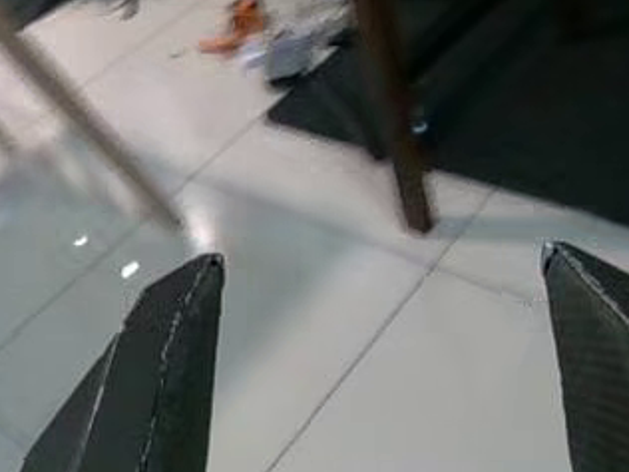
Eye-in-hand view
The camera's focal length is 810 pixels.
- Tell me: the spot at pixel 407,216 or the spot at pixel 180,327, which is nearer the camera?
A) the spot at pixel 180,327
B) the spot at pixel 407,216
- A
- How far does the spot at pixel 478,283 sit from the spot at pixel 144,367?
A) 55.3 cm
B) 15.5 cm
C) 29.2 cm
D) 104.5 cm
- D
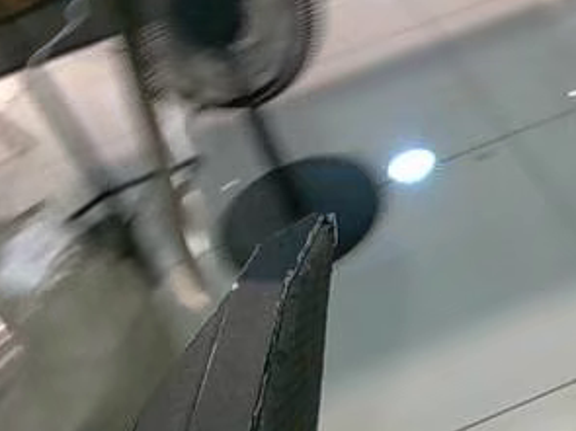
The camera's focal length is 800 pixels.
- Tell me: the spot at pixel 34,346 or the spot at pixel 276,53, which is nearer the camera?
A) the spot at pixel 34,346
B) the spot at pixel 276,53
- A
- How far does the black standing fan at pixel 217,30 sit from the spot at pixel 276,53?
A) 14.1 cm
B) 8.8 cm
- B
